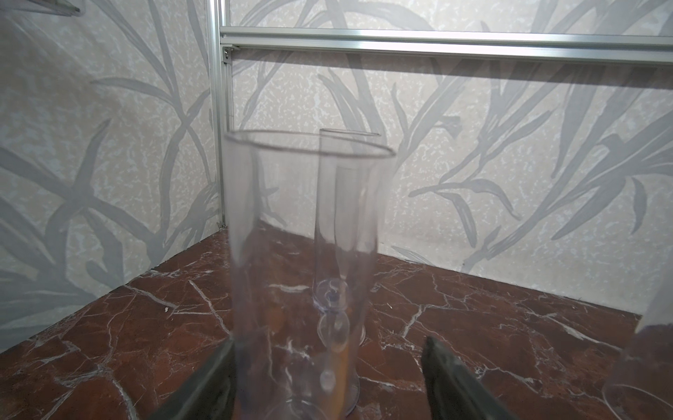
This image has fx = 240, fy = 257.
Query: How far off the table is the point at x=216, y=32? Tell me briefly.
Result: It's 38.9 cm up.
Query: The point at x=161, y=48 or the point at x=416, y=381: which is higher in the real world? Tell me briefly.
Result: The point at x=161, y=48 is higher.
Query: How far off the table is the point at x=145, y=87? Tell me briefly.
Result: It's 26.9 cm up.
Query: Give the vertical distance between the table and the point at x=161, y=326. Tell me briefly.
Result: Its height is 0.0 cm.
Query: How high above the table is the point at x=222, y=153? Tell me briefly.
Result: It's 15.2 cm up.
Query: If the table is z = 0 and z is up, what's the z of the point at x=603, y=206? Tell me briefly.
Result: It's 16.1 cm up.
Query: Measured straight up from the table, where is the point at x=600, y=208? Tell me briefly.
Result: Its height is 15.6 cm.
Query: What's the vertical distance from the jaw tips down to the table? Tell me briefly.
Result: The tips are 17.1 cm up.
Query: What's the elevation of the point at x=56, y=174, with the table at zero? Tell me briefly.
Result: Its height is 15.1 cm.
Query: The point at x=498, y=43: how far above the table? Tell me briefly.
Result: It's 38.5 cm up.
